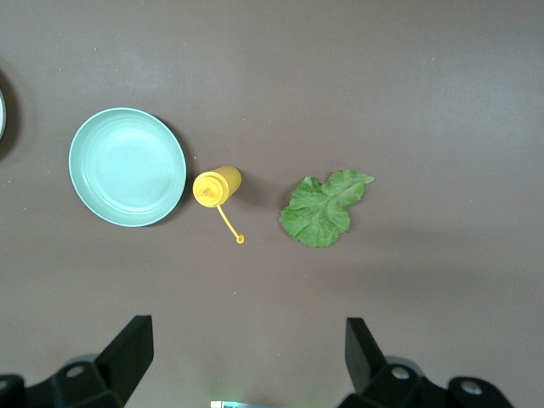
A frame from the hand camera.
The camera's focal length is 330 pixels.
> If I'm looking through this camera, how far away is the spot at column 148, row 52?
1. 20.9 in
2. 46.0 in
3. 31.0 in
1
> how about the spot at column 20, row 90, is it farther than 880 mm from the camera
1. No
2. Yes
1
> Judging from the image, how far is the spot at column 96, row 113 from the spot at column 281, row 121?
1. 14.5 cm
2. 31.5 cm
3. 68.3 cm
2
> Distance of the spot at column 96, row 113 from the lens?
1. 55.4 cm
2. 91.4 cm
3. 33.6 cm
1
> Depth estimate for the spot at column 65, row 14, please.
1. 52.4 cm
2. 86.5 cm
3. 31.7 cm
1
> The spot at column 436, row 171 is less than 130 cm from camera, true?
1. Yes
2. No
1
